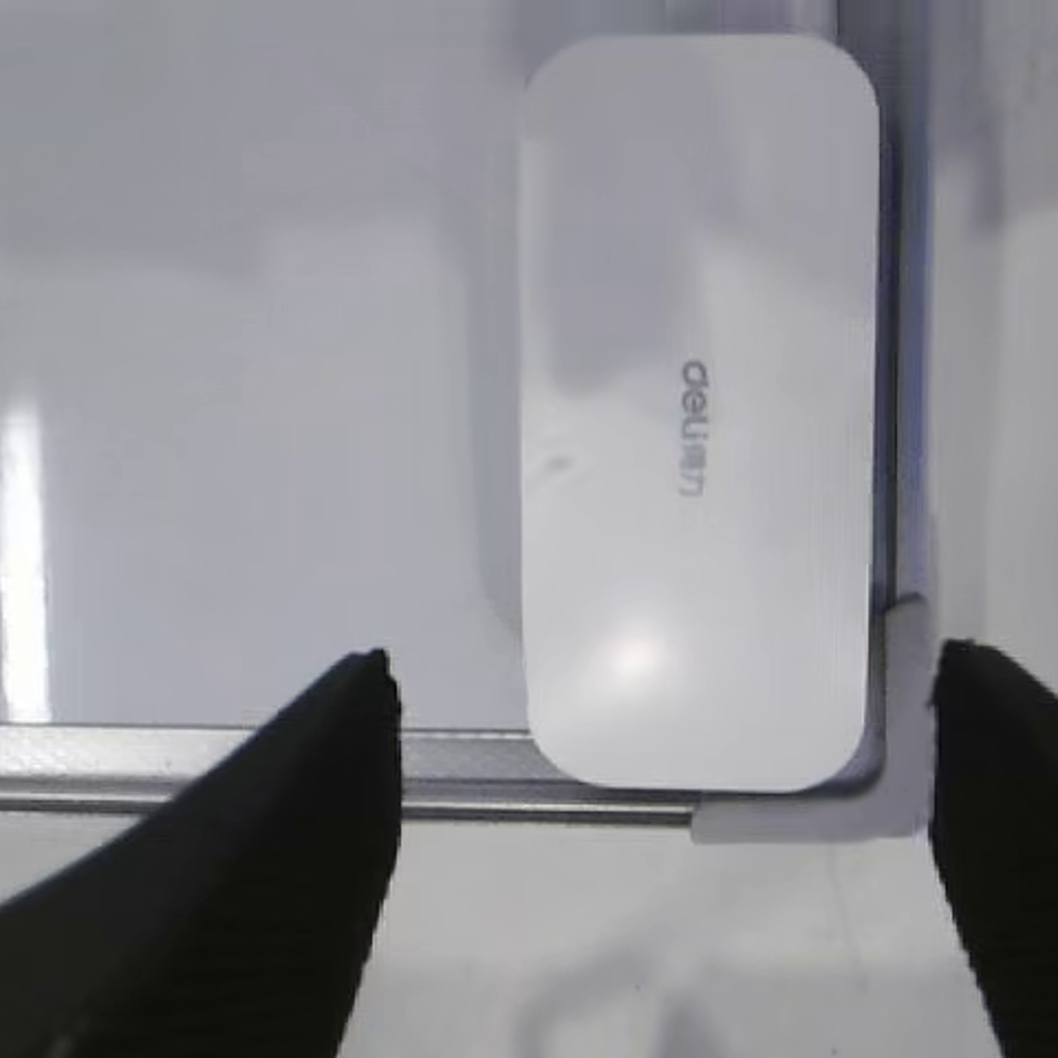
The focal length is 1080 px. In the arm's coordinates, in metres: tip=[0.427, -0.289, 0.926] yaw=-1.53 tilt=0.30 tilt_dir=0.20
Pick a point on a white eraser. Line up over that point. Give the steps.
White eraser: at (702, 408)
Spot straight below the gripper: (672, 575)
Gap right in the picture ≈ 0.005 m
Gap up in the picture ≈ 0.030 m
Picture right, in the arm's axes = (cos(yaw), sin(yaw)) = (cos(-1.53), sin(-1.53)) = (0.041, -0.999)
Picture up, in the arm's axes = (-sin(yaw), cos(yaw)) = (0.999, 0.041)
Move = gap right · picture right + gap up · picture up = 0.005 · (0.041, -0.999) + 0.030 · (0.999, 0.041) = (0.030, -0.004) m
New position = tip + move = (0.427, -0.289) + (0.030, -0.004) = (0.457, -0.293) m
Distance to move = √(0.030² + (-0.004)²) = 0.030 m
Lined up before the move (within 0.02 m)? 0.030 ≥ 0.02, so no
